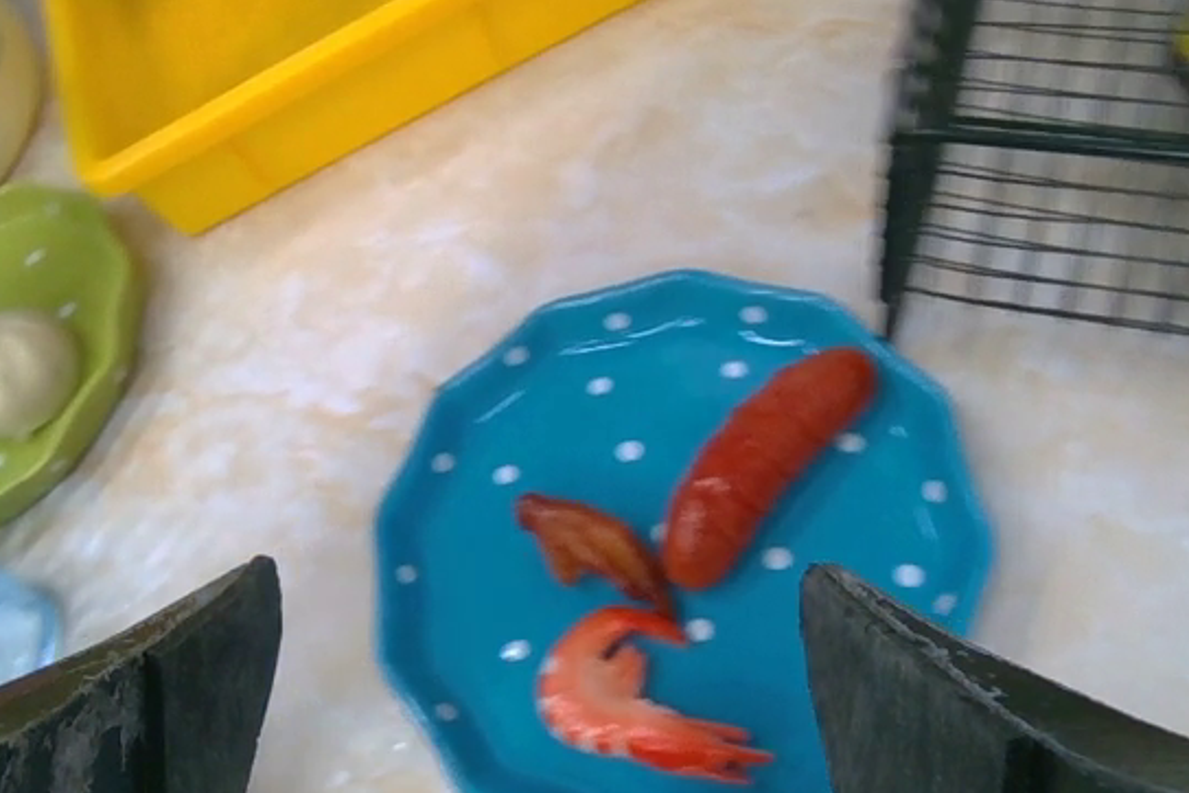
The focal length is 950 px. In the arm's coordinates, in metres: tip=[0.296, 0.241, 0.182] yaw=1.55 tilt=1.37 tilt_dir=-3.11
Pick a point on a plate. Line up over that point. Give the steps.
Plate: at (579, 415)
Going straight down, the gripper lands at: (677, 758)
Error right in the picture ≈ -0.030 m
Error up in the picture ≈ 0.123 m
Picture right, in the arm's axes = (cos(yaw), sin(yaw)) = (cos(1.55), sin(1.55)) = (0.021, 1.000)
Picture up, in the arm's axes = (-sin(yaw), cos(yaw)) = (-1.000, 0.021)
Move = error right · picture right + error up · picture up = -0.030 · (0.021, 1.000) + 0.123 · (-1.000, 0.021) = (-0.124, -0.027) m
New position = tip + move = (0.296, 0.241) + (-0.124, -0.027) = (0.172, 0.214) m
Length of the move = √((-0.124)² + (-0.027)²) = 0.127 m
Lined up already (within 0.02 m)? 0.127 ≥ 0.02, so no
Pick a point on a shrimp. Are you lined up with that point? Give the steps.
Shrimp: at (605, 719)
Going straight down, the gripper lands at: (677, 758)
Error right in the picture ≈ -0.021 m
Error up in the picture ≈ 0.013 m
Picture right, in the arm's axes = (cos(yaw), sin(yaw)) = (cos(1.55), sin(1.55)) = (0.021, 1.000)
Picture up, in the arm's axes = (-sin(yaw), cos(yaw)) = (-1.000, 0.021)
Move = error right · picture right + error up · picture up = -0.021 · (0.021, 1.000) + 0.013 · (-1.000, 0.021) = (-0.013, -0.021) m
New position = tip + move = (0.296, 0.241) + (-0.013, -0.021) = (0.283, 0.220) m
Length of the move = √((-0.013)² + (-0.021)²) = 0.025 m
Lined up (within 0.02 m)? 0.025 ≥ 0.02, so no
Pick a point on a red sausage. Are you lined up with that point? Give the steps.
Red sausage: at (785, 423)
Going straight down, the gripper lands at: (677, 758)
Error right in the picture ≈ 0.042 m
Error up in the picture ≈ 0.096 m
Picture right, in the arm's axes = (cos(yaw), sin(yaw)) = (cos(1.55), sin(1.55)) = (0.021, 1.000)
Picture up, in the arm's axes = (-sin(yaw), cos(yaw)) = (-1.000, 0.021)
Move = error right · picture right + error up · picture up = 0.042 · (0.021, 1.000) + 0.096 · (-1.000, 0.021) = (-0.095, 0.044) m
New position = tip + move = (0.296, 0.241) + (-0.095, 0.044) = (0.201, 0.285) m
Length of the move = √((-0.095)² + 0.044²) = 0.105 m
Lined up (within 0.02 m)? 0.105 ≥ 0.02, so no
